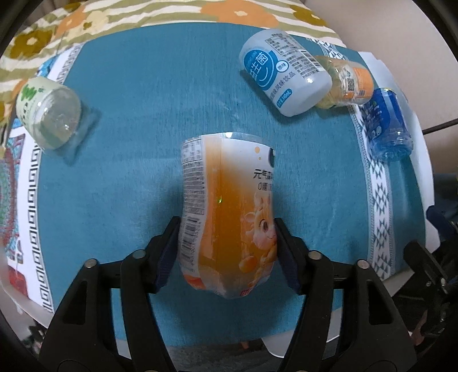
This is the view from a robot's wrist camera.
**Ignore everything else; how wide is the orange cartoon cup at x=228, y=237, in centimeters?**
4.7 centimeters

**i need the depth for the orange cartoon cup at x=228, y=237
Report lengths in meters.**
0.077 meters

